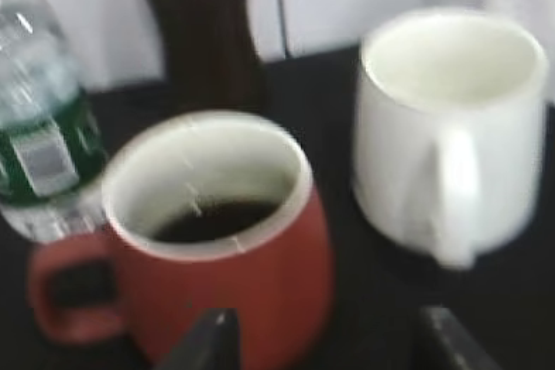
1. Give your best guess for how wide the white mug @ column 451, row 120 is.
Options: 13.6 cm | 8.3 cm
8.3 cm
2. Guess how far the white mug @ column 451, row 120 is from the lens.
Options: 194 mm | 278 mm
278 mm
